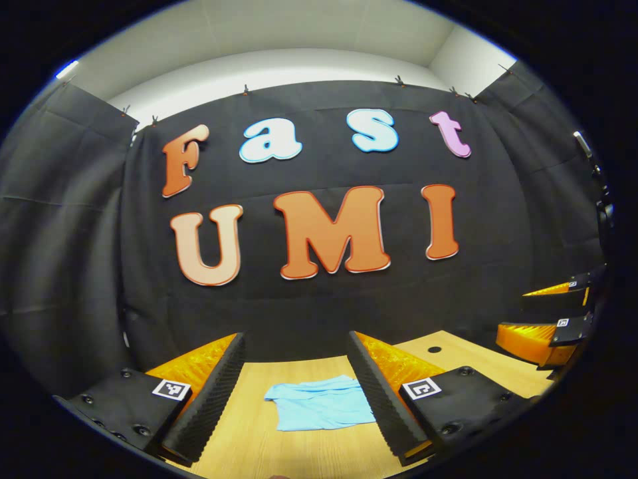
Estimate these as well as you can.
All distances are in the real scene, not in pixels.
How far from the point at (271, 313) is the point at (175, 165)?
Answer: About 81.2 centimeters
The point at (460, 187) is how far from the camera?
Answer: About 71.6 centimeters
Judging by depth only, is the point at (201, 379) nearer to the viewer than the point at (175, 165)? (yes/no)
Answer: Yes
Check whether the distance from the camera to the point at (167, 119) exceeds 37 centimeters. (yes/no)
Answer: Yes
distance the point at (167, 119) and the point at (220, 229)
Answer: About 83.4 centimeters
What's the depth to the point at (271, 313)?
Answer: About 68.5 centimeters
